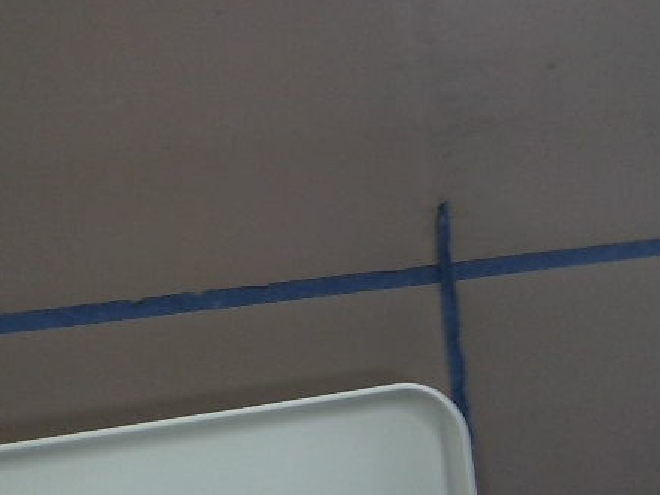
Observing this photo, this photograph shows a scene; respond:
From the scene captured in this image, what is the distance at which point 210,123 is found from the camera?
36.5 cm

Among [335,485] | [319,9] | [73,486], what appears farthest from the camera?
[319,9]

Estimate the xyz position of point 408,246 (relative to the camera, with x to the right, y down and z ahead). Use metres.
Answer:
(0.043, 0.000, 0.380)

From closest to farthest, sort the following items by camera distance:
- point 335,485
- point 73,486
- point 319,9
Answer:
point 73,486
point 335,485
point 319,9

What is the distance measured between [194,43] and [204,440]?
207 millimetres

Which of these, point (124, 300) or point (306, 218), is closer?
point (124, 300)

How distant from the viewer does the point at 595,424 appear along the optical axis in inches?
15.40

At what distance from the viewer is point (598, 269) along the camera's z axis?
0.401 meters

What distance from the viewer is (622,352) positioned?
0.399 meters

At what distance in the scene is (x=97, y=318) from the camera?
344 millimetres

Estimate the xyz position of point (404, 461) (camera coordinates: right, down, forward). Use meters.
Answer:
(0.039, 0.112, 0.366)

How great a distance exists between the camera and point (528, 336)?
0.388 m

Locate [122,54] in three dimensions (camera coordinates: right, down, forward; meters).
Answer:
(-0.109, -0.101, 0.359)

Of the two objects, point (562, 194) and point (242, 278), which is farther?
point (562, 194)

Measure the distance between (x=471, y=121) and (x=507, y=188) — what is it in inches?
1.69

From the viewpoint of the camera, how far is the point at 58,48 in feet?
1.158

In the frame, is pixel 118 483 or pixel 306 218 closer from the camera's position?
pixel 118 483

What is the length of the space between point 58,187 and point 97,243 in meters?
0.035

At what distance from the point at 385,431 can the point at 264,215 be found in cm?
13.0

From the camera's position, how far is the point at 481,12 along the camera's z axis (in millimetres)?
403

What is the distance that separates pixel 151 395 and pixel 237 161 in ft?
0.421

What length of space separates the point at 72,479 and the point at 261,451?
0.305 ft

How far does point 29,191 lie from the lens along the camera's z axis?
34.3cm
